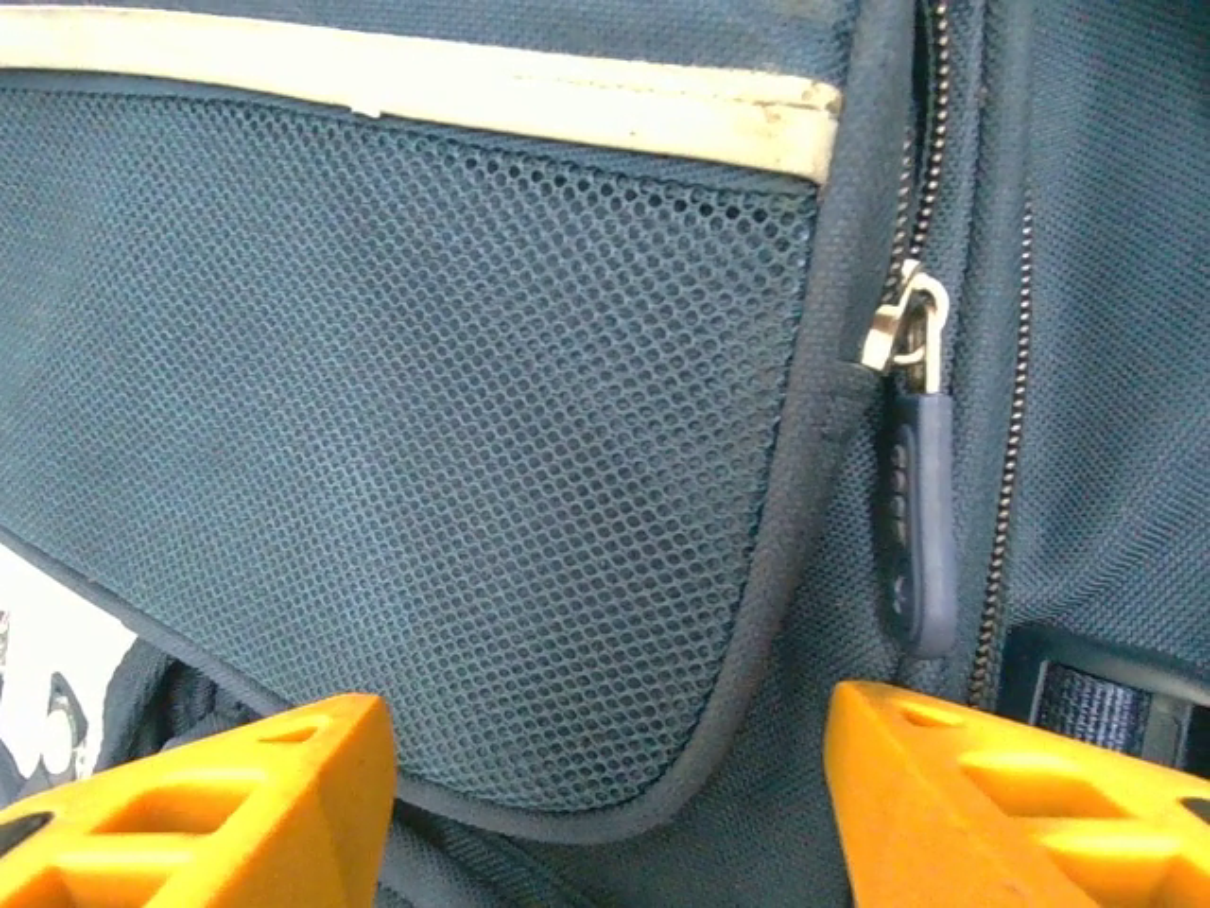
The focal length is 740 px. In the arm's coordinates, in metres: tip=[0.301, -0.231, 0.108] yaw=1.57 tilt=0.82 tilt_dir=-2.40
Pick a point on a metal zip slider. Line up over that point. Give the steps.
Metal zip slider: at (917, 500)
Where the gripper would land: (626, 710)
Error right in the image ≈ 0.035 m
Error up in the image ≈ 0.027 m
Image right, in the arm's axes = (cos(yaw), sin(yaw)) = (cos(1.57), sin(1.57)) = (0.001, 1.000)
Image up, in the arm's axes = (-sin(yaw), cos(yaw)) = (-1.000, 0.001)
Move = error right × image right + error up × image up = 0.035 × (0.001, 1.000) + 0.027 × (-1.000, 0.001) = (-0.027, 0.035) m
Target = tip + move = (0.301, -0.231) + (-0.027, 0.035) = (0.274, -0.196) m
Length of the move = √((-0.027)² + 0.035²) = 0.044 m
Lined up to begin with (within 0.02 m)? 0.044 ≥ 0.02, so no
